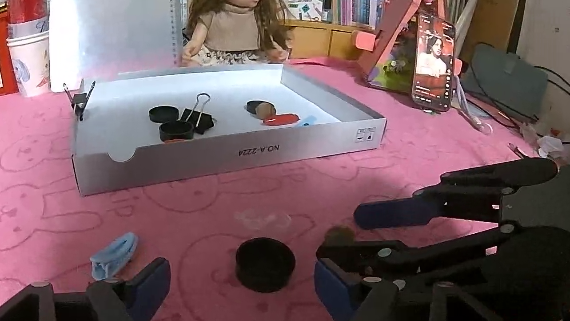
### For someone opposite the camera, to bring the long-haired doll closer to the black binder clip, should I say move it to your left or right?
(A) left
(B) right
(B)

### If this photo were printed and then turned round through a full circle, which side would the black binder clip be on, right or left?
(A) left
(B) right
(A)

### With a dark bar growing down from the image's top, would the round black cap at (265, 261) stay uncovered longer than the black binder clip?
(A) no
(B) yes
(B)

### If a background remover erased everything farther away than the nearer of the black binder clip and the round black cap at (265, 261), would the black binder clip survive?
(A) no
(B) yes
(A)

